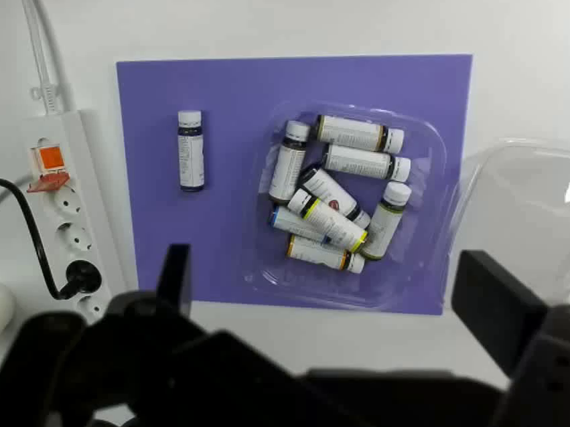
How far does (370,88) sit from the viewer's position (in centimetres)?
46.0

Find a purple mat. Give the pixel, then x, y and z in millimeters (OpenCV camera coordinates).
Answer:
[161,233], at (-135, 22, 522)

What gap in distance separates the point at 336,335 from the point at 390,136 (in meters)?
0.231

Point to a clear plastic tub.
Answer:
(420, 246)

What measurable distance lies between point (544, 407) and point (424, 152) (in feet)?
1.357

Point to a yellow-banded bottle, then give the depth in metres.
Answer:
(328, 221), 0.461 metres

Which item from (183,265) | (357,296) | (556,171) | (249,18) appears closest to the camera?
(183,265)

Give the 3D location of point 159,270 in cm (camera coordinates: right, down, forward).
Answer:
(-14.1, 6.3, 53.8)

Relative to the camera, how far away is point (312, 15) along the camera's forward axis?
0.443m

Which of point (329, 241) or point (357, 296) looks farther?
point (357, 296)

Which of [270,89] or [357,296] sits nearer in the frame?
[270,89]

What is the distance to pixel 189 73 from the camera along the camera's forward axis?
46.5 centimetres

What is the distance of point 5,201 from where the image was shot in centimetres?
52.6

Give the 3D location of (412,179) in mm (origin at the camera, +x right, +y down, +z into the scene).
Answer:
(121, -33, 486)

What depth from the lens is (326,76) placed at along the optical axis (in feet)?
1.503

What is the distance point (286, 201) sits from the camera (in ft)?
1.554

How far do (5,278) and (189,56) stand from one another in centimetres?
34.9

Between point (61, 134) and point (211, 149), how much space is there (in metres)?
0.147

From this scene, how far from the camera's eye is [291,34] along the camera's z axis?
1.472 ft

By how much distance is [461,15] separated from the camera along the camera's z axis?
437 mm
